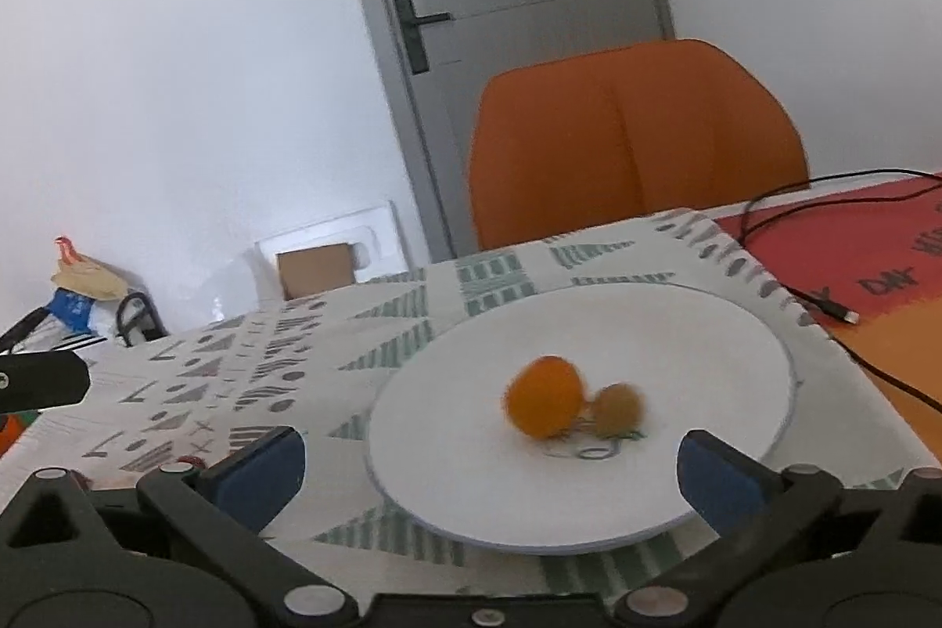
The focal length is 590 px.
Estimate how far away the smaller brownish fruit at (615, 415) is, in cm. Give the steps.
Real size ≈ 2.7 cm
Edges: (614, 438), (617, 383)
Size in pixels = √((617 - 614)² + (438 - 383)²) = 55 px
Depth = focal length · real size / size in pixels = 590 · 2.7 / 55 = 29.0 cm
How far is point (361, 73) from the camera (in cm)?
160.1
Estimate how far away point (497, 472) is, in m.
0.28
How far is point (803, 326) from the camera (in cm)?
29.9
